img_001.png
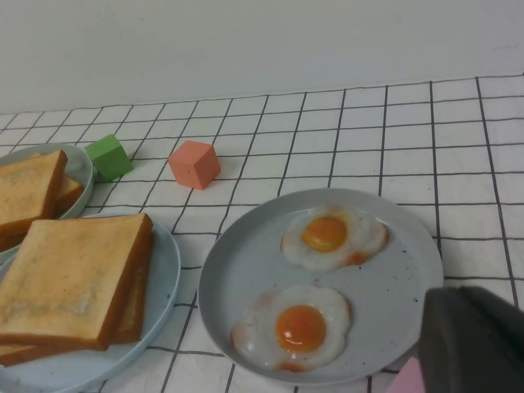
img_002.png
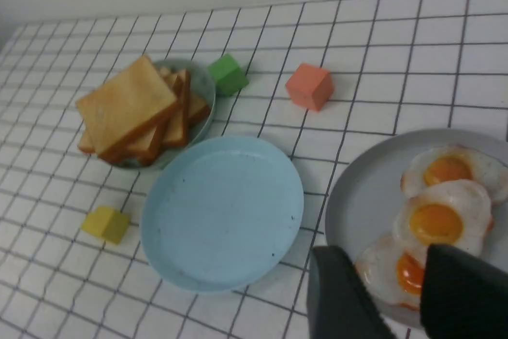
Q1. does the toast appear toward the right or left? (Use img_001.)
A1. left

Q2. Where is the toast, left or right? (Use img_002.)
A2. left

